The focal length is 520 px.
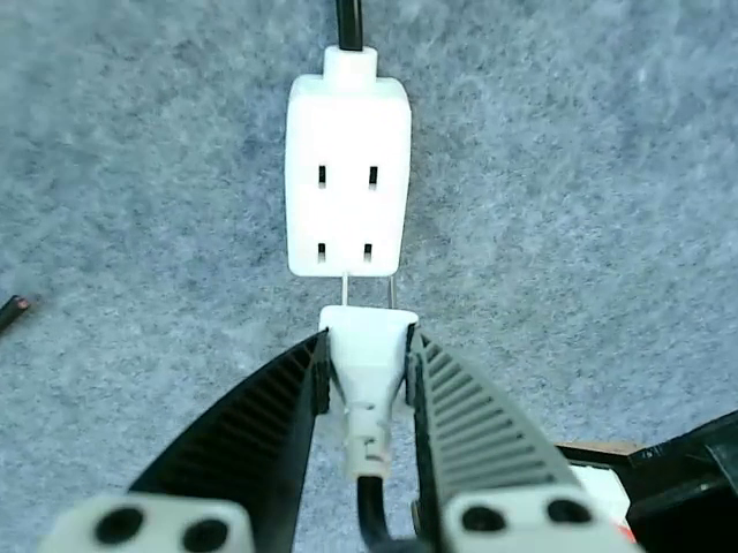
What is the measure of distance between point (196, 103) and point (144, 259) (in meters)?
0.052

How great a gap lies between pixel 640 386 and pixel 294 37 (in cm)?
19.3

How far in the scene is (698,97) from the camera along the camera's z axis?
13.8cm

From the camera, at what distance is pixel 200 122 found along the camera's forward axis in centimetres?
13.1

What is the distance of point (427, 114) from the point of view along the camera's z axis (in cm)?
13.5

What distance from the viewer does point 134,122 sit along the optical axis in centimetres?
13.0

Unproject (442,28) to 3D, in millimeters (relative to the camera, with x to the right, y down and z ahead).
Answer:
(17, -58, 122)

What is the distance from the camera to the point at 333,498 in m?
0.257

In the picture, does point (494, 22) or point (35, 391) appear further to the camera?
point (35, 391)

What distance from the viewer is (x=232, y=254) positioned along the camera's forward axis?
0.515ft

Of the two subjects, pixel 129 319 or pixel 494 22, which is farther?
pixel 129 319

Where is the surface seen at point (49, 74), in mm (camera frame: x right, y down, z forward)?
(-74, -47, 121)

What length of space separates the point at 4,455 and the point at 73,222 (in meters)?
0.129

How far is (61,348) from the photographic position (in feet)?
0.576

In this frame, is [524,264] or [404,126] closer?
[404,126]

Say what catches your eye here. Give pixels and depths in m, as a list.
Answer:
- white rectangular outlet block (347,173): 0.123 m
- white two-prong plug (367,361): 0.129 m

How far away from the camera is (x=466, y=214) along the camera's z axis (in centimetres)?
15.6

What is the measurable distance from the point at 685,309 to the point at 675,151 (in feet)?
0.230
